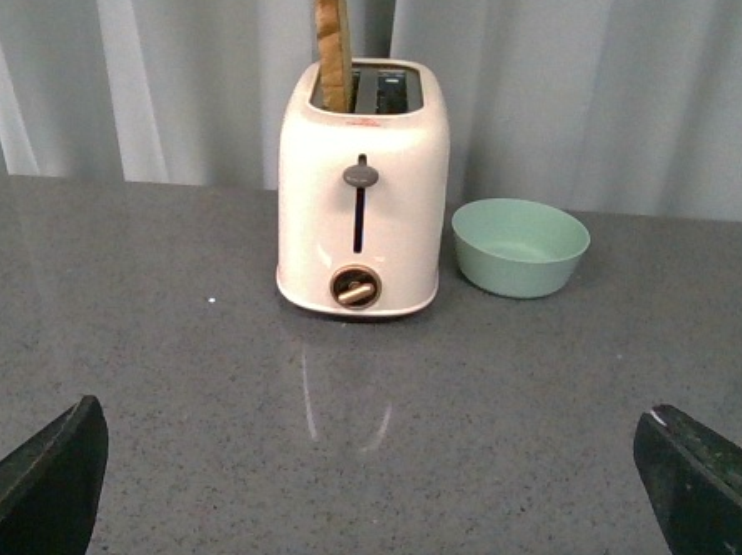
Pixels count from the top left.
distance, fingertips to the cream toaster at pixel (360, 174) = 36.2 cm
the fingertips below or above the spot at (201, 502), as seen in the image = above
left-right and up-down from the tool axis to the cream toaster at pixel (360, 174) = 2.9 cm to the right, 9.1 cm down
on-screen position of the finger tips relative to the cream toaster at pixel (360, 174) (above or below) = below
